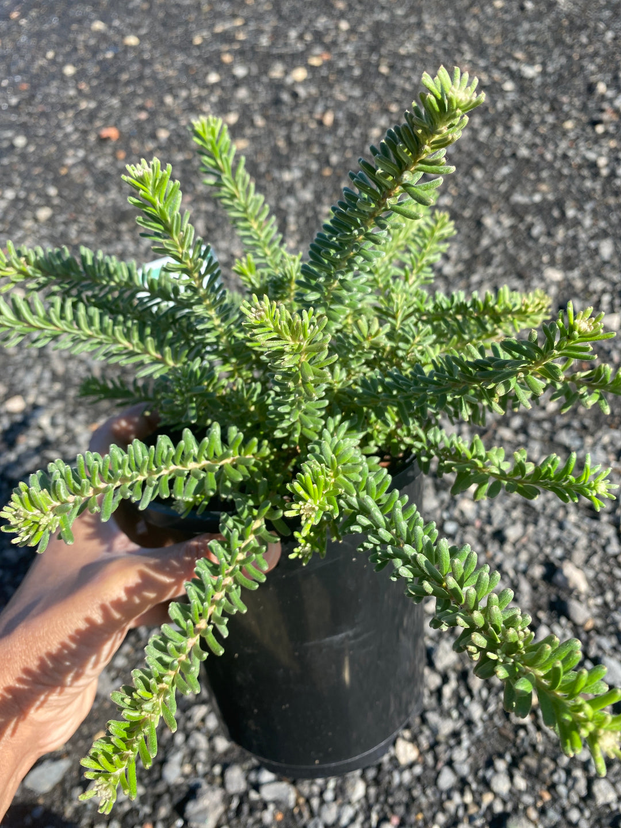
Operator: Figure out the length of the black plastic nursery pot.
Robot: 16 centimetres
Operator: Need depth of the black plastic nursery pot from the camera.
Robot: 50 centimetres
